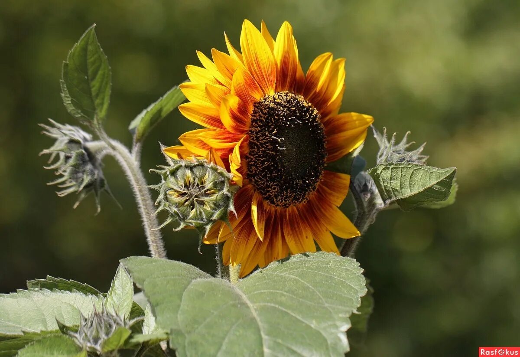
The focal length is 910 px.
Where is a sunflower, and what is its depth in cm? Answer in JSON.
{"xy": [274, 145], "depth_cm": 51.0}
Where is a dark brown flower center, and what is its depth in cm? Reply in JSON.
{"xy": [285, 149], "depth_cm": 51.3}
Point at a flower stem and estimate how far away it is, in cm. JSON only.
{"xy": [139, 194], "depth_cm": 51.9}
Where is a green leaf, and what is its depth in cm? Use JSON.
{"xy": [86, 80], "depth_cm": 54.3}
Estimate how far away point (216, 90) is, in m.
0.484
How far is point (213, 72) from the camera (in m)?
0.493
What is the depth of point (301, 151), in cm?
51.3
